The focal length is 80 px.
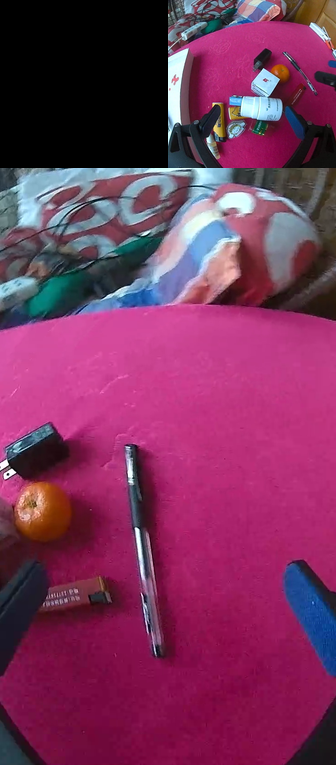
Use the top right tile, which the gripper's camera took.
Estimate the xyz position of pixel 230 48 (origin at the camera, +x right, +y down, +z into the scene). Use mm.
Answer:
(-57, -95, 192)

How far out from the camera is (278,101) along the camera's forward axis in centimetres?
10.7

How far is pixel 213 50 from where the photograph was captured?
18.9 cm

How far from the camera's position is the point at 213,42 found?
20.1 cm

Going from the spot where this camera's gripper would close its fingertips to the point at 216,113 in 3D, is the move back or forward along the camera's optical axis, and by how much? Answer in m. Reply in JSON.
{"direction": "back", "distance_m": 0.041}

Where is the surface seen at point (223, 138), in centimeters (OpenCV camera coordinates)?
(-5.2, 10.0, 11.4)

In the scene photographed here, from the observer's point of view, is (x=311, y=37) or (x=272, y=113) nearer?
(x=272, y=113)

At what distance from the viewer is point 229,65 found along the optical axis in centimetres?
17.4

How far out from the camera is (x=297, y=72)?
0.579ft

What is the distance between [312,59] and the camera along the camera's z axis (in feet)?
0.64

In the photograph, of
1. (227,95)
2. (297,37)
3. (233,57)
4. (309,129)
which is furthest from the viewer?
(297,37)

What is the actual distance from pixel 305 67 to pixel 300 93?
0.09 meters

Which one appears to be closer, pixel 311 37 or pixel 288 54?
pixel 288 54

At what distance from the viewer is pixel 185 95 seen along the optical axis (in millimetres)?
128

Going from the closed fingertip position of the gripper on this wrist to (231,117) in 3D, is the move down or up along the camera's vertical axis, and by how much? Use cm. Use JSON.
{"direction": "down", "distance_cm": 2.4}

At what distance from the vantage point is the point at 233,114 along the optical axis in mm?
128

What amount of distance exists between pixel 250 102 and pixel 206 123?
6.3 cm

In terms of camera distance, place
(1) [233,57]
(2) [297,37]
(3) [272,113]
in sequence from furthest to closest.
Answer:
(2) [297,37], (1) [233,57], (3) [272,113]

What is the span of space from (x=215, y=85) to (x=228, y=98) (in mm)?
41

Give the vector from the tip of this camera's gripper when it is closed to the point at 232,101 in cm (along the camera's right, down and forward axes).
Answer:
(-3.4, -0.4, 0.3)

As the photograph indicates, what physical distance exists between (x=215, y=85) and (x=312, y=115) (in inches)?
9.31

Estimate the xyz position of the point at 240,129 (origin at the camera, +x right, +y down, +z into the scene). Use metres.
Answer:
(-0.021, 0.078, 0.120)

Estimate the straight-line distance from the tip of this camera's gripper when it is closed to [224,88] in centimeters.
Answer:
6.8

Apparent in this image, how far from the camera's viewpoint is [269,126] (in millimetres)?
115

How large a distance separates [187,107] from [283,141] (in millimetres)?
221

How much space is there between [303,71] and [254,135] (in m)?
0.20

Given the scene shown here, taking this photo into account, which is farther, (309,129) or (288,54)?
(288,54)
